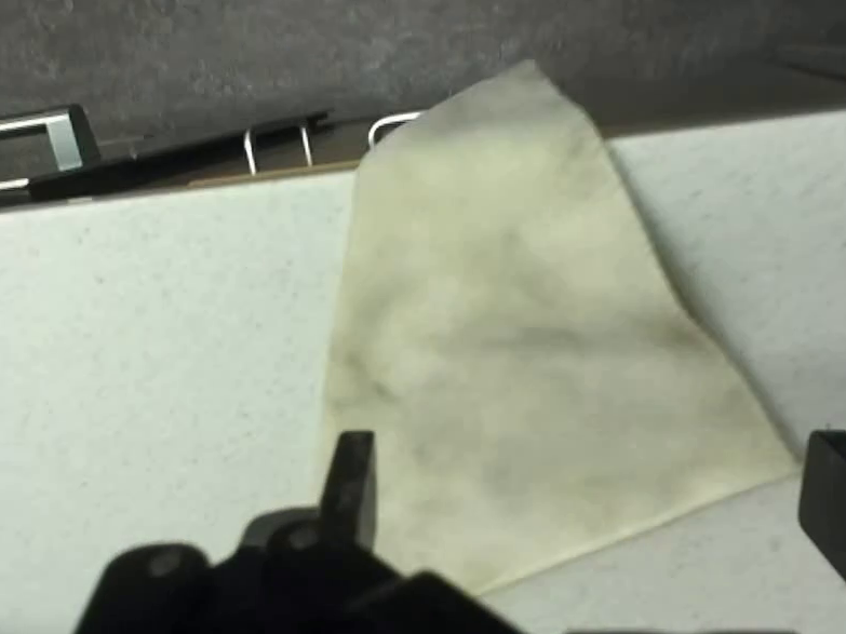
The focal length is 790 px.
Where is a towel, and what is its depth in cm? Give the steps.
Position in the image: (514, 376)
Edges: (368, 153), (605, 545)
Span in the image = sqrt((605 - 368)^2 + (545 - 153)^2) = 458 px
Real span: about 20.4 cm
Distance = focal length * real span / span in the image = 790 * 20.4 / 458 = 35.2 cm
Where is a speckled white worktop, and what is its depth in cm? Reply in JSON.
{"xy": [95, 398], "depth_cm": 41.9}
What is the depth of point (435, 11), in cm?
118.7
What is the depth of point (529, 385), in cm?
34.8
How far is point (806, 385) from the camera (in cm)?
31.6
